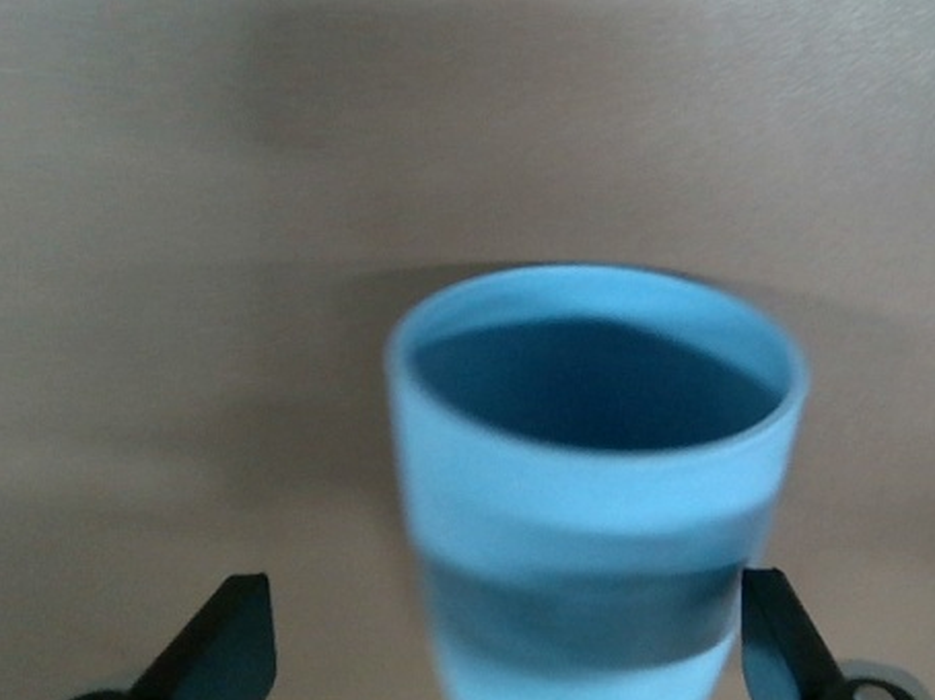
Prompt: how much do i slide the jaws over and up or down so they're lined up on the cup at (598, 499)
In mm, please. Roughly is fine. Answer in JSON. Count right and up as positive.
Response: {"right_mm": 17, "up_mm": 29}

